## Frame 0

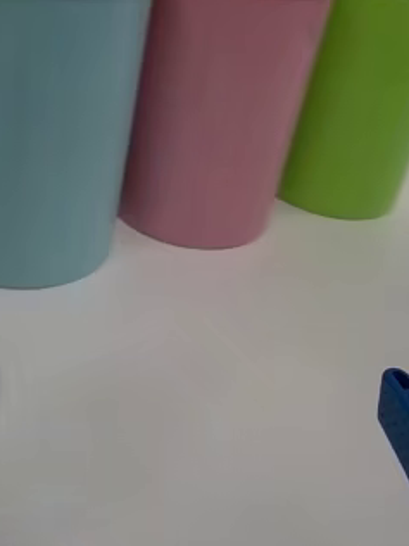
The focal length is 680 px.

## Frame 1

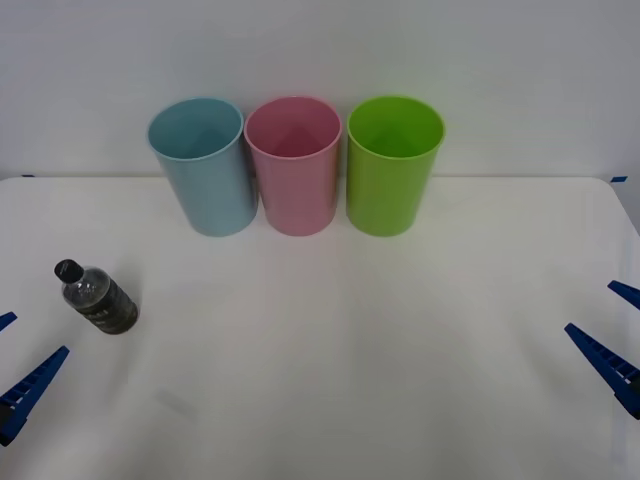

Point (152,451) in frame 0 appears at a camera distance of 38.7cm.
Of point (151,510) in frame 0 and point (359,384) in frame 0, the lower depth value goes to point (151,510) in frame 0.
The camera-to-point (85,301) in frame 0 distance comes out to 49.2cm.
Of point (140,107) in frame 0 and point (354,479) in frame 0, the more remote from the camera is point (140,107) in frame 0.
